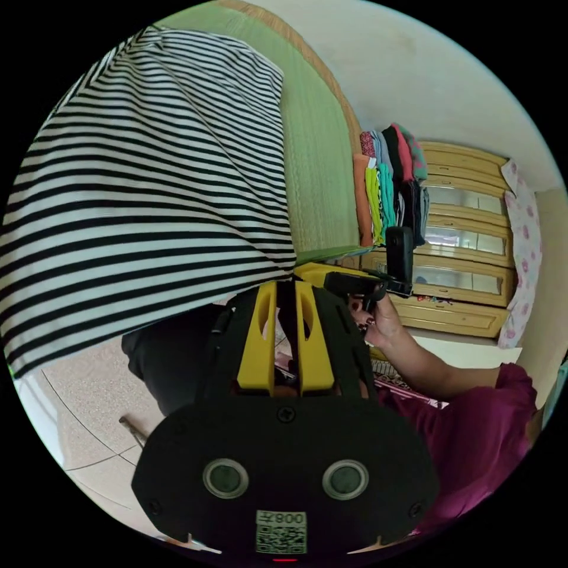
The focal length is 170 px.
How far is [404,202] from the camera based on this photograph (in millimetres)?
1157

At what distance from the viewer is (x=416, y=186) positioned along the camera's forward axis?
1.044 meters

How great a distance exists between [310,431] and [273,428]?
0.012 metres

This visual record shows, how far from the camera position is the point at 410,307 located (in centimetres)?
197.2

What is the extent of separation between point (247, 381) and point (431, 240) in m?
2.526

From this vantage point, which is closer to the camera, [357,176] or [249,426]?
[249,426]

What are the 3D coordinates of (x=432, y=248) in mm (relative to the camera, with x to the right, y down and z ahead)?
(1914, -510, 1629)

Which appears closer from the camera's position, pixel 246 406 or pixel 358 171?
pixel 246 406

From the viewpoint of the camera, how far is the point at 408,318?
2065mm

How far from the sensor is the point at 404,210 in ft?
3.888

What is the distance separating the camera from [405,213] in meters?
1.187

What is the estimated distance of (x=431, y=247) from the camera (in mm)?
1634

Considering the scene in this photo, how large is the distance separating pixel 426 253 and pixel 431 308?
765 millimetres

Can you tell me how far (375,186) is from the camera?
0.835 meters

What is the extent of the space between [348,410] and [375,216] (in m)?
1.142

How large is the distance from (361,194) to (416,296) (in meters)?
1.753

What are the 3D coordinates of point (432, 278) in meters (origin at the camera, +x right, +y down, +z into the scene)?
(1.967, -0.128, 1.711)

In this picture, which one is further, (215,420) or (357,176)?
(357,176)

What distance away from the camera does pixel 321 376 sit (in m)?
0.065

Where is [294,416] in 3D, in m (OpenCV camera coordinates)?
(0.003, 0.044, 0.047)
